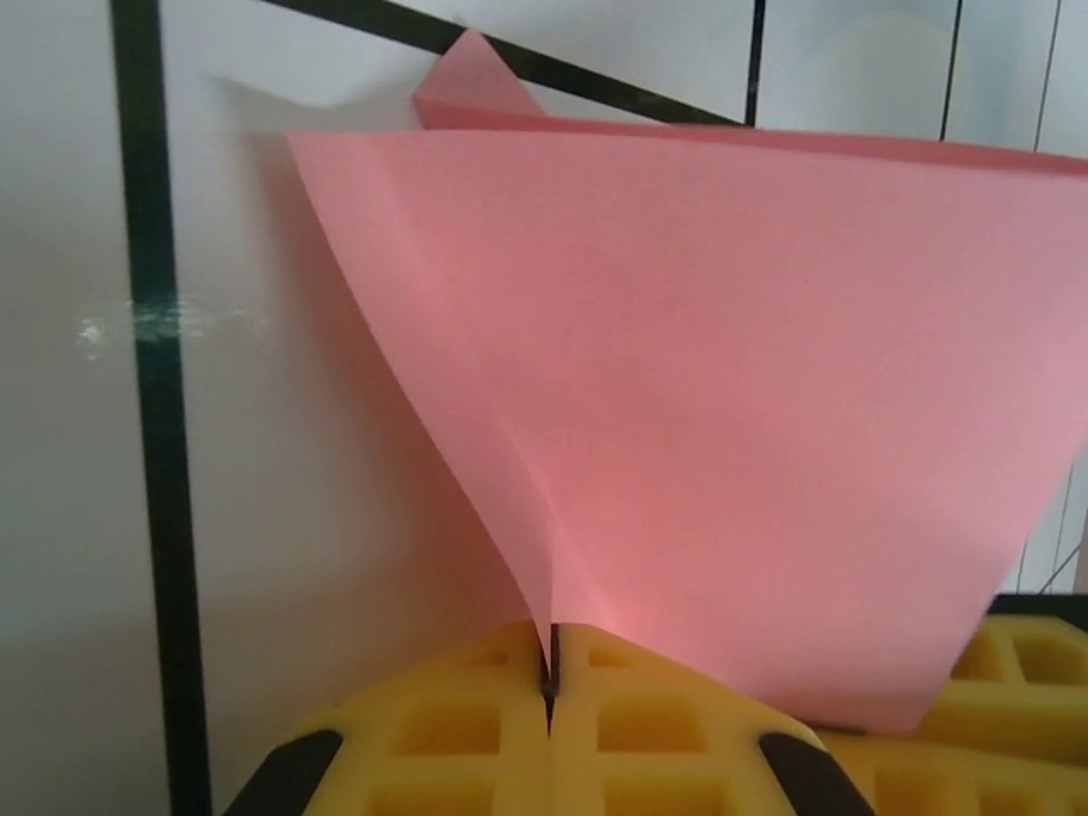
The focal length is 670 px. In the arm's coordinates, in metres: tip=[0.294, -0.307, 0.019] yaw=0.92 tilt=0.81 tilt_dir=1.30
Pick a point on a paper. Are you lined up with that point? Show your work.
Paper: pixel (745, 386)
Going straight down, the gripper lands at: (508, 633)
Offset right in the image ≈ 0.015 m
Offset up in the image ≈ 0.038 m
Image right, in the arm's axes = (cos(yaw), sin(yaw)) = (cos(0.92), sin(0.92)) = (0.606, 0.796)
Image up, in the arm's axes = (-sin(yaw), cos(yaw)) = (-0.796, 0.606)
Move = offset right × image right + offset up × image up = 0.015 × (0.606, 0.796) + 0.038 × (-0.796, 0.606) = (-0.021, 0.035) m
Goal = tip + move = (0.294, -0.307) + (-0.021, 0.035) = (0.273, -0.272) m
Length of the move = √((-0.021)² + 0.035²) = 0.041 m
Lined up (within 0.02 m)? 0.041 ≥ 0.02, so no
